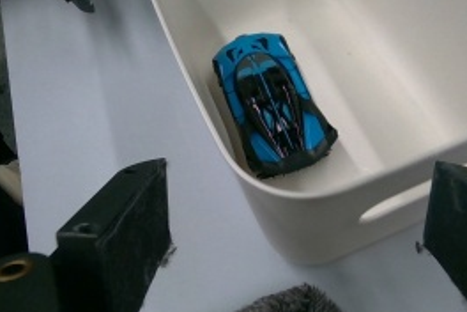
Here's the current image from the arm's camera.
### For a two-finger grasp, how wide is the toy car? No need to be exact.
approximately 6 centimetres

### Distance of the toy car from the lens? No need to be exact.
approximately 28 centimetres

